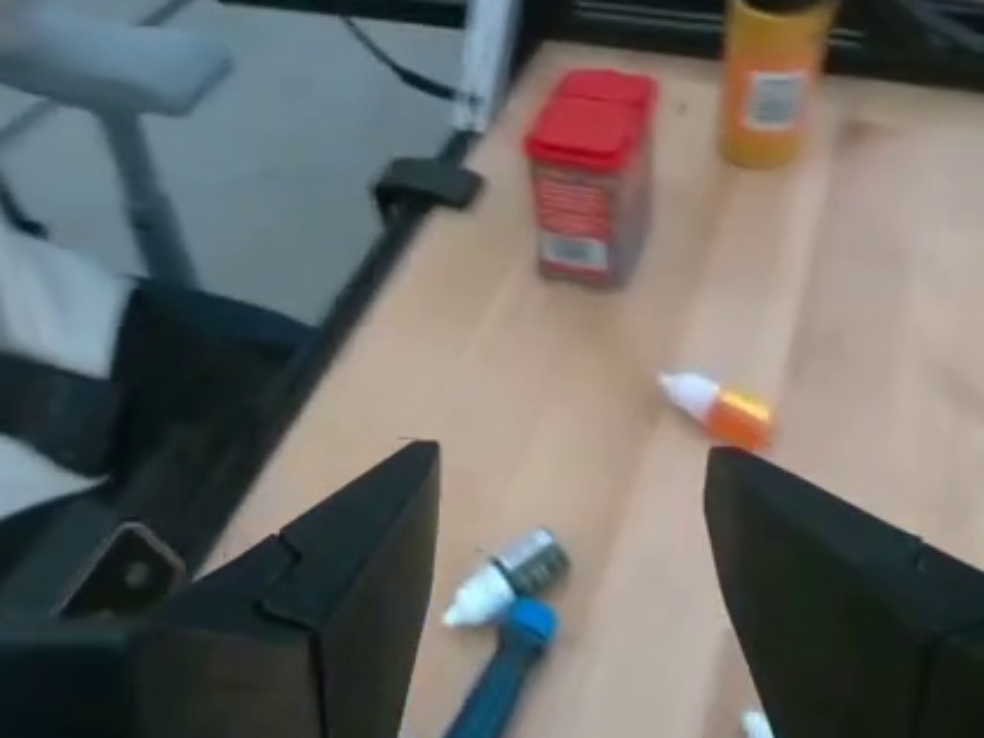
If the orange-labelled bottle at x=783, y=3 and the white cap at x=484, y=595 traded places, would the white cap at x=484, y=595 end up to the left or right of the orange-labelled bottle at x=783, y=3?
right

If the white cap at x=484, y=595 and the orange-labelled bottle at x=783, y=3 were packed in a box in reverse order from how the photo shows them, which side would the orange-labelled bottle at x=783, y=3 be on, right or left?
left

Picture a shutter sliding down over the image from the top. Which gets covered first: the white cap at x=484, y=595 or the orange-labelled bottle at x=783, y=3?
the orange-labelled bottle

